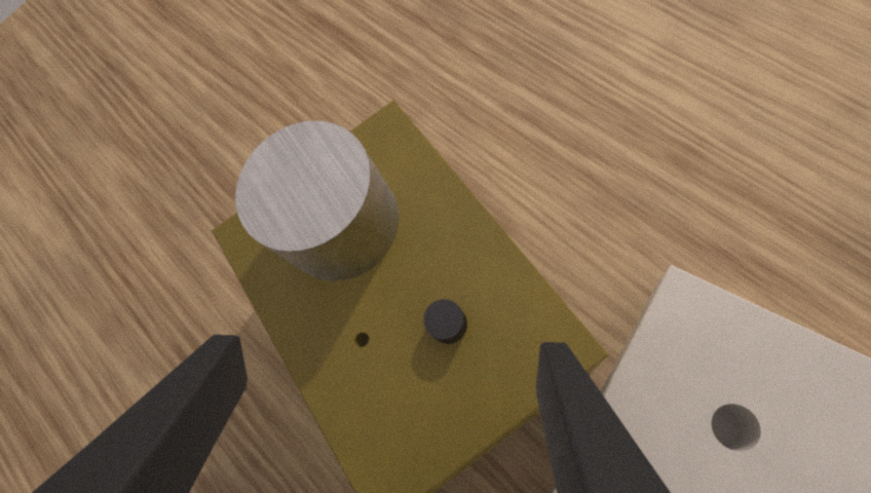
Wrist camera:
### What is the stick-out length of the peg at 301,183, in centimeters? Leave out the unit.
2.9

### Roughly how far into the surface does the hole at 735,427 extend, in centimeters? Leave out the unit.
1.7

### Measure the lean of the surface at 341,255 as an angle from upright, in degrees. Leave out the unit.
0

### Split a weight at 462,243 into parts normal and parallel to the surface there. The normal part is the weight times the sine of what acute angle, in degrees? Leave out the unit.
90

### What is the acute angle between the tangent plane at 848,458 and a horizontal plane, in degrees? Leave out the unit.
0

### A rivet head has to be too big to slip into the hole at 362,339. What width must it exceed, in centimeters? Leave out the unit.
0.4

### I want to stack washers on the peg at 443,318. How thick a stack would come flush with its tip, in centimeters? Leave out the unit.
0.8

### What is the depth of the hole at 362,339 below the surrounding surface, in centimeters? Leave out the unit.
0.5

